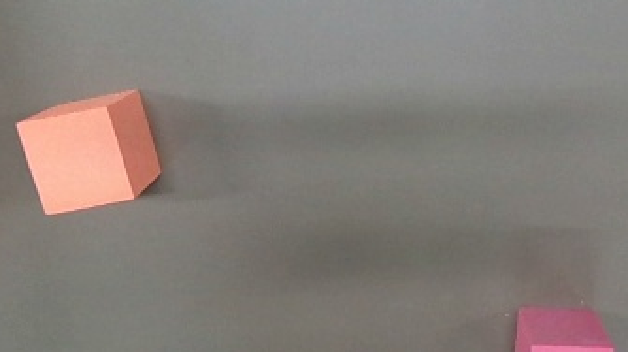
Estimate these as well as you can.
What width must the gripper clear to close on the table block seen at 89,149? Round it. 8 cm.
